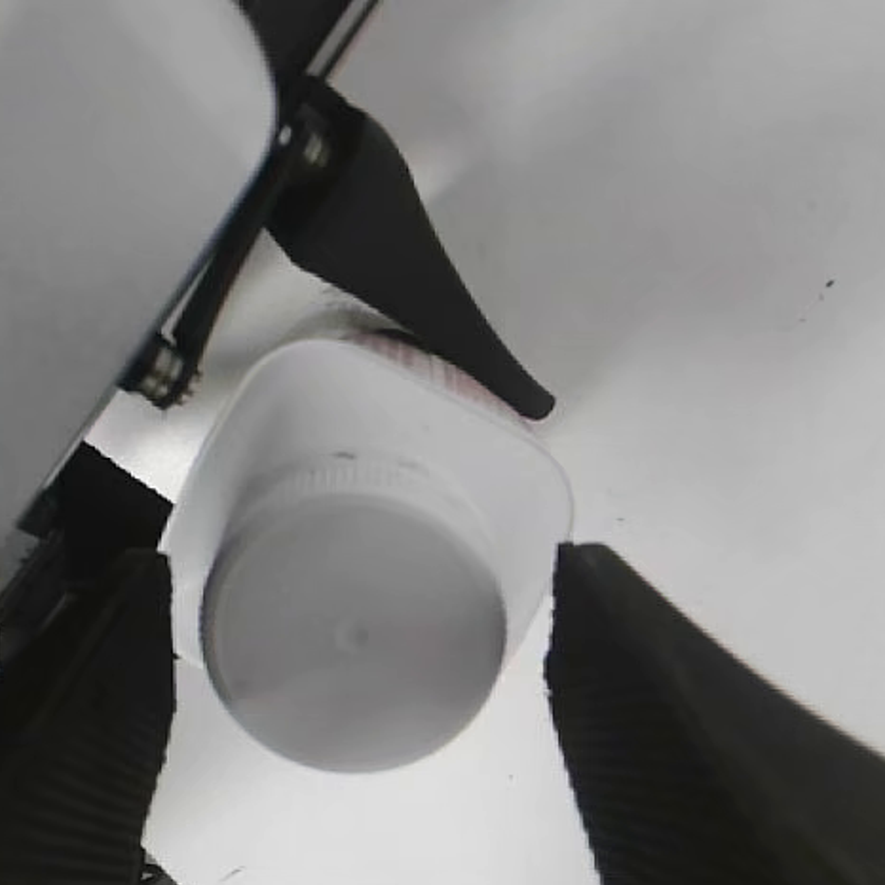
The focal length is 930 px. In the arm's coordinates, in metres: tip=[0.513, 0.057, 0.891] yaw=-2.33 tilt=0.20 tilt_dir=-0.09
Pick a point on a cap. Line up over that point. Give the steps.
Cap: pixel (348, 639)
Going straight down, the gripper lands at: (363, 616)
Offset right in the picture ≈ -0.001 m
Offset up in the picture ≈ -0.003 m
Picture right, in the arm's axes = (cos(yaw), sin(yaw)) = (cos(-2.33), sin(-2.33)) = (-0.688, -0.725)
Picture up, in the arm's axes = (-sin(yaw), cos(yaw)) = (0.725, -0.688)
Move = offset right * picture right + offset up * picture up = -0.001 * (-0.688, -0.725) + (-0.003) * (0.725, -0.688) = (-0.001, 0.003) m
Target = tip + move = (0.513, 0.057) + (-0.001, 0.003) = (0.512, 0.060) m
Length of the move = sqrt((-0.001)^2 + 0.003^2) = 0.003 m
Lined up to begin with (within 0.02 m)? 0.003 < 0.02, so yes
